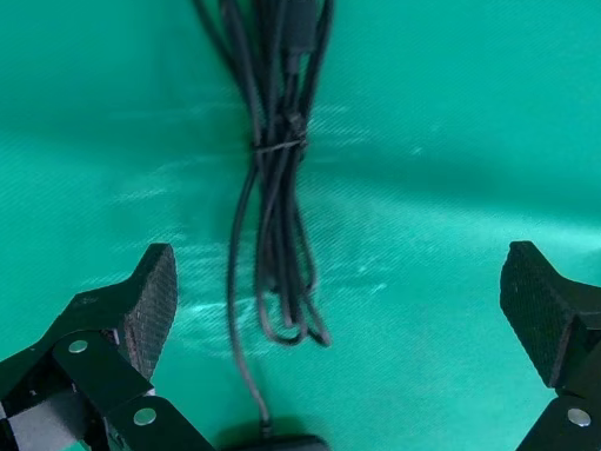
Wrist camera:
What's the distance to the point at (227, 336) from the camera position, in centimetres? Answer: 20.3 centimetres
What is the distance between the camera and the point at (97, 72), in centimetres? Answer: 17.3 centimetres
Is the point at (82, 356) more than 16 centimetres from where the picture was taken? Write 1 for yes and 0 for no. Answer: 0
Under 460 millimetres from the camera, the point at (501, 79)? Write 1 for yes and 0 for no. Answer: 1
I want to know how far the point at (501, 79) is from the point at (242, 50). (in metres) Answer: 0.107 metres
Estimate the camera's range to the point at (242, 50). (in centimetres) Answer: 17.4 centimetres
